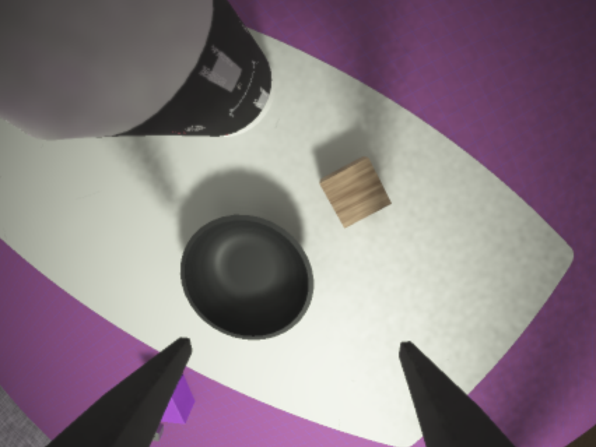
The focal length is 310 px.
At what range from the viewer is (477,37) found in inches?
6.04

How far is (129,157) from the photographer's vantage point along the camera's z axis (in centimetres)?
18.8

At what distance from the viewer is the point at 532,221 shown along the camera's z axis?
17.9 cm

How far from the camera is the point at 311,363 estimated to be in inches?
8.60

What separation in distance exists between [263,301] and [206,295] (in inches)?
1.50

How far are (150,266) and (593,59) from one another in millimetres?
377

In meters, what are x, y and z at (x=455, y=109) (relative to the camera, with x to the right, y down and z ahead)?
(0.095, -0.072, 0.168)

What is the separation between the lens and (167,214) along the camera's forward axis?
19.7 cm

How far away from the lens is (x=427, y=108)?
169 mm

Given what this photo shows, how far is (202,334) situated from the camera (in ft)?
0.72

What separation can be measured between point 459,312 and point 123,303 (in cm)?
25.8

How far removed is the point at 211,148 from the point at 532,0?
24.9 centimetres

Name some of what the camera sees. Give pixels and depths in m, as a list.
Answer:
- block [354,192]: 0.165 m
- bowl [246,277]: 0.199 m
- bottle [87,46]: 0.039 m

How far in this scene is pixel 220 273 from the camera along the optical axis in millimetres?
199

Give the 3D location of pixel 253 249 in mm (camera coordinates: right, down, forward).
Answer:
(-28, 16, 194)
